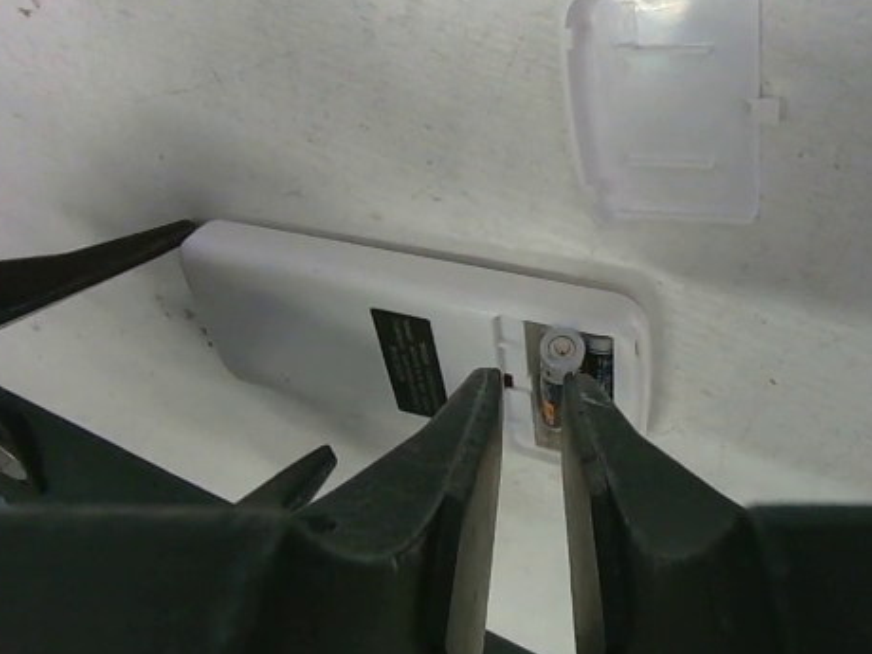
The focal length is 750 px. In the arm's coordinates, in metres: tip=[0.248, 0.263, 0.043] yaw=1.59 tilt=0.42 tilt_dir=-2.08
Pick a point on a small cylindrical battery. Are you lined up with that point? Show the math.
Small cylindrical battery: at (558, 353)
Going straight down, the gripper lands at: (575, 302)
Offset right in the image ≈ -0.003 m
Offset up in the image ≈ -0.014 m
Image right, in the arm's axes = (cos(yaw), sin(yaw)) = (cos(1.59), sin(1.59)) = (-0.019, 1.000)
Image up, in the arm's axes = (-sin(yaw), cos(yaw)) = (-1.000, -0.019)
Move = offset right * image right + offset up * image up = -0.003 * (-0.019, 1.000) + (-0.014) * (-1.000, -0.019) = (0.014, -0.003) m
New position = tip + move = (0.248, 0.263) + (0.014, -0.003) = (0.262, 0.260) m
Distance to move = sqrt(0.014^2 + (-0.003)^2) = 0.014 m
Lined up (within 0.02 m)? 0.014 < 0.02, so yes
